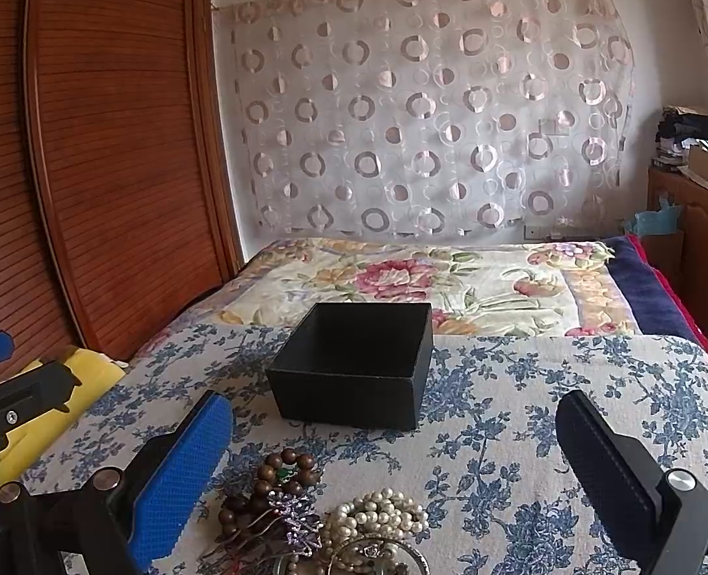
**Question:** What's the z-distance of pixel <493, 205> from the camera?
**Answer:** 208cm

**Question:** the depth at the black box @ <354, 361>?
**Answer:** 41cm

**Question:** Does the silver hair comb @ <272, 527> sit beyond the 10cm mark from the camera? Reply YES or NO.
**Answer:** YES

**Question:** What's the range from the camera to pixel <246, 268>?
**Answer:** 152cm

**Question:** Which is closer: pixel <370, 228>, pixel <75, 107>?
**Answer:** pixel <75, 107>

**Question:** quick check: pixel <614, 170> or pixel <160, 373> closer to cam?
**Answer:** pixel <160, 373>

**Question:** For the log: distance between the silver hair comb @ <272, 527> and the black box @ <354, 361>?
**Answer:** 20cm

